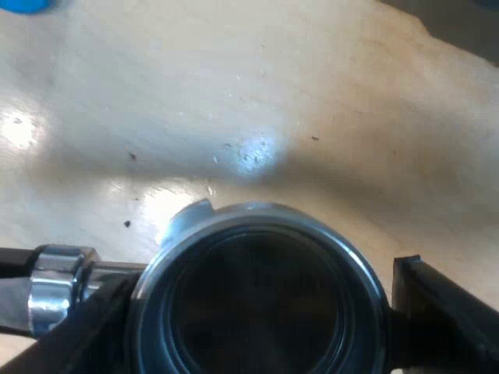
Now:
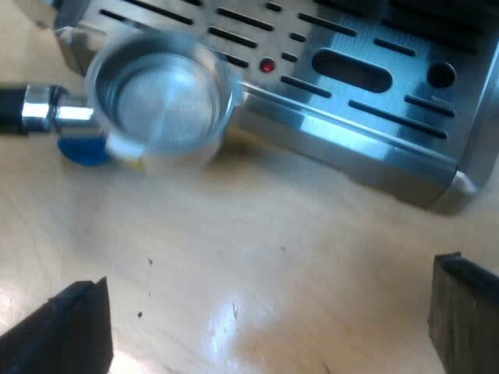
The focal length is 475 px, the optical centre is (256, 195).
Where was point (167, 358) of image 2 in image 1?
hidden
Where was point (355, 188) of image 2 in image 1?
[433, 46]
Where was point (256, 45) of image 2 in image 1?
out of view
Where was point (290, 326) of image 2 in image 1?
hidden
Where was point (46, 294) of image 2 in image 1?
[15, 198]
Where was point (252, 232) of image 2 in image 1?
[277, 117]
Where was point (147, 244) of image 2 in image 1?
[135, 134]
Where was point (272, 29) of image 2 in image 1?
out of view
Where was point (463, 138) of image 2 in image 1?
out of view
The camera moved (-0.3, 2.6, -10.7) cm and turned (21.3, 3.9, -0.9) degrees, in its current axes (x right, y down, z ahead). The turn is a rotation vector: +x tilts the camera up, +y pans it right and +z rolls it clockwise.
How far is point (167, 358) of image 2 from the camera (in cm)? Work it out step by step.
Same point in image 1: hidden, so can't triangulate
Estimated depth ~ 34.2 cm
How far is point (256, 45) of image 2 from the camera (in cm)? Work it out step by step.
Same point in image 1: out of view, so can't triangulate
Estimated depth ~ 33.4 cm
